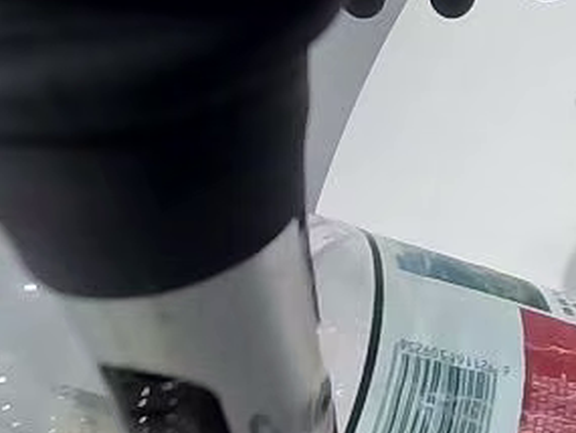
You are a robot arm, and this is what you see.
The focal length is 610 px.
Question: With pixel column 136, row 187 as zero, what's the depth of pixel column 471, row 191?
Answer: The additional distance from the camera to pixel column 471, row 191, beyond pixel column 136, row 187, is 29.0 cm.

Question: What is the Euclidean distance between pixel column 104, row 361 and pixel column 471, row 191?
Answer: Pixel column 104, row 361 and pixel column 471, row 191 sit about 30.2 cm from each other.

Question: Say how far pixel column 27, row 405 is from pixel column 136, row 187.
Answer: The Euclidean distance from pixel column 27, row 405 to pixel column 136, row 187 measures 6.4 cm.

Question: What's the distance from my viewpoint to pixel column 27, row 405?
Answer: Pixel column 27, row 405 sits 11.2 cm from the camera.

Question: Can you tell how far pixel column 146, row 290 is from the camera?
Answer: The estimated depth of pixel column 146, row 290 from the camera is 7.3 cm.

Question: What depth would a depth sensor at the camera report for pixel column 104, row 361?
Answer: From the viewpoint of this photo, pixel column 104, row 361 is 8.4 cm away.

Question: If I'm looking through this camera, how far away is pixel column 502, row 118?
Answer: From the look of it, pixel column 502, row 118 is 34.2 cm from the camera.

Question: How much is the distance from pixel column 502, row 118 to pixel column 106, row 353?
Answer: distance from pixel column 502, row 118 to pixel column 106, row 353 is roughly 30.7 cm

